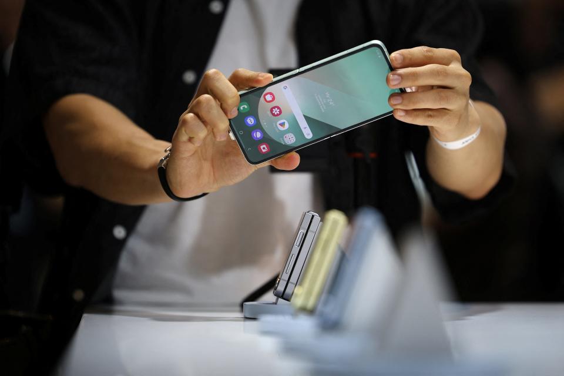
Estimate, in the real 3D scene, the distance from the silver folded phone at pixel (298, 255) to the folded flip phone at pixel (349, 267). -> approx 5.1 in
The smartphone at pixel (313, 103) is how far from the camera? -> It's 34.2 in away.
Tell me how far into the scene the silver folded phone at pixel (298, 255) sits, measured from the camera. -> 32.2 in or so.
